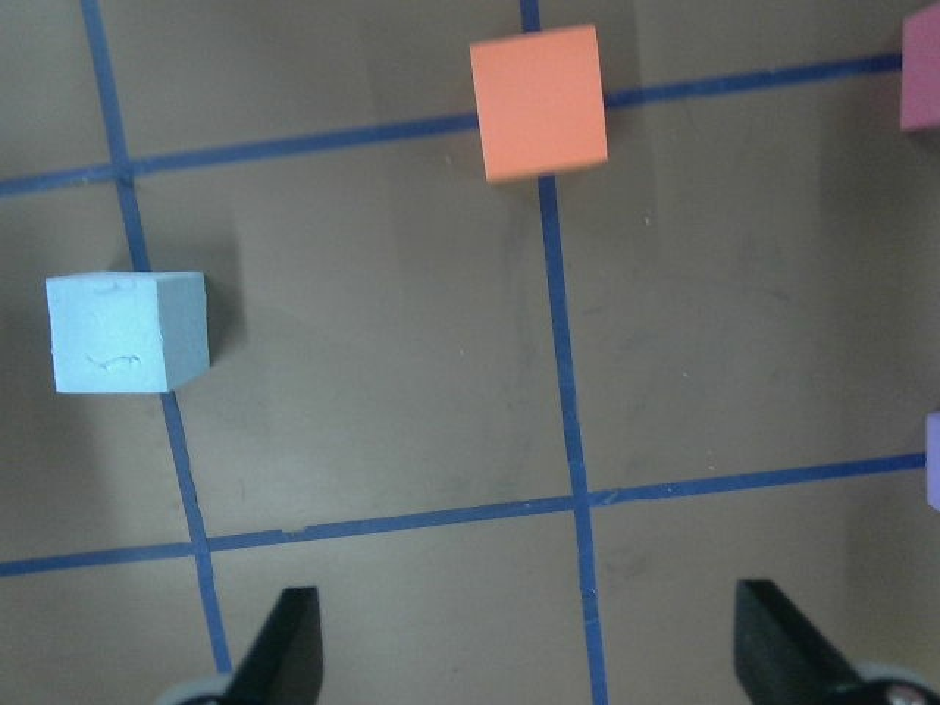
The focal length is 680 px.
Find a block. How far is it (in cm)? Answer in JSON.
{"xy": [128, 329], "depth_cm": 34.6}
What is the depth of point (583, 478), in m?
0.42
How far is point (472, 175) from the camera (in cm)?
38.6
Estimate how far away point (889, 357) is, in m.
0.40
